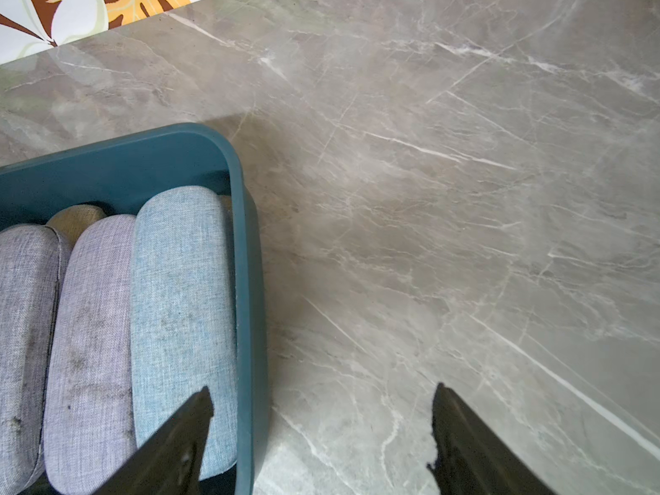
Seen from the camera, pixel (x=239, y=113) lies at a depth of 283 mm.
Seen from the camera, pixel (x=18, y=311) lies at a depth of 168 mm.
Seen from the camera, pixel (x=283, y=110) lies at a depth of 276 mm.
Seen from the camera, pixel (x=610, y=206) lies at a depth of 214 mm.
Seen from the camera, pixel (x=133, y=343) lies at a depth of 154 mm.
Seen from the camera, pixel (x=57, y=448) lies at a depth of 152 mm.
